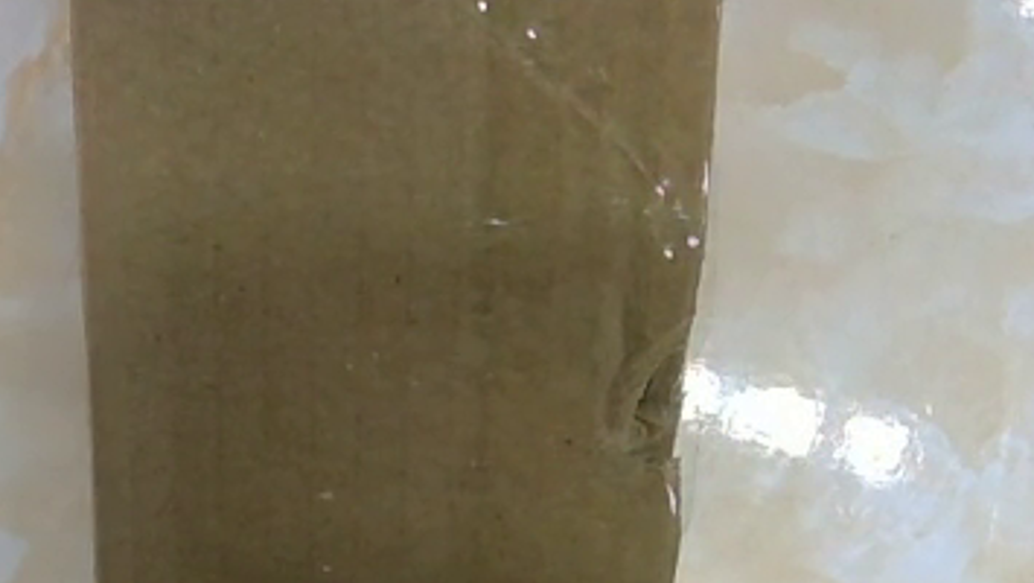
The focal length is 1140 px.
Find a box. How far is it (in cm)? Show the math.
Pixel: (397, 53)
Edge pixels: (97, 476), (674, 476)
Span in pixels = 674 - 97 = 577 px
Real span ≈ 5.0 cm
Distance from the camera = focal length * real span / span in pixels = 1140 * 5.0 / 577 = 9.9 cm
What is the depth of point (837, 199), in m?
0.183
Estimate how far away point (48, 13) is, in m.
0.178
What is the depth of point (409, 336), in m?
0.095
